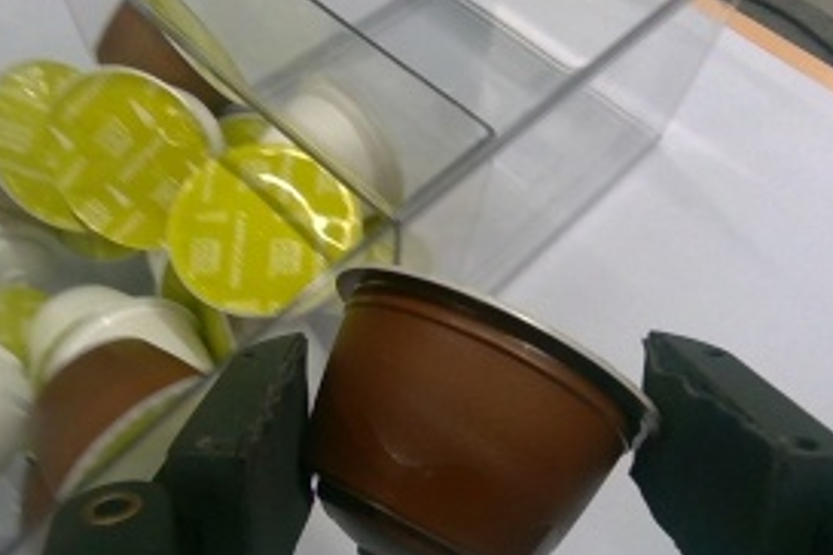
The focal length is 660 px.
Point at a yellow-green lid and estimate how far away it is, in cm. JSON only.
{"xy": [16, 138], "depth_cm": 19.1}
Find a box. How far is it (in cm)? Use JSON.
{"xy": [514, 77], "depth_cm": 33.0}
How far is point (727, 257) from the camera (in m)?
0.29
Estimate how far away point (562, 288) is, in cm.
27.8
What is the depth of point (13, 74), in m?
0.19
